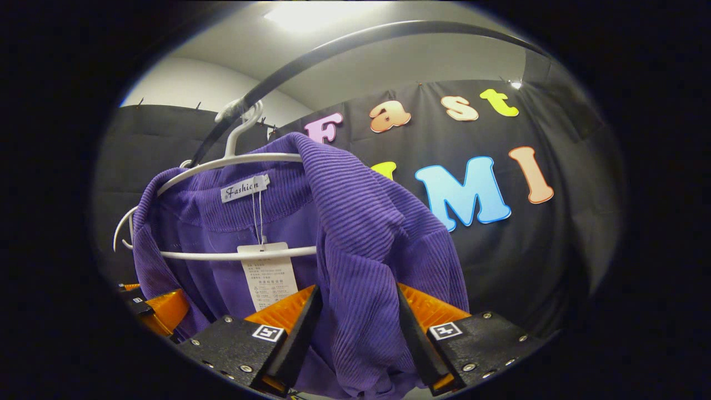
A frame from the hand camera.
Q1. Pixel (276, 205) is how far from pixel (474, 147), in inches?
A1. About 31.2 in, straight-line.

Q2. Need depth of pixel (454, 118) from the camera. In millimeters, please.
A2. Roughly 677 mm from the viewpoint.

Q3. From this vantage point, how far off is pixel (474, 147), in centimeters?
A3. Around 61.3 cm.

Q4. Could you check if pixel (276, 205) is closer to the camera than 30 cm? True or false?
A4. true

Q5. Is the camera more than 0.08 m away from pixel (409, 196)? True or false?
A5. true

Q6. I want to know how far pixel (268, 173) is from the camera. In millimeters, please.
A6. About 142 mm from the camera.

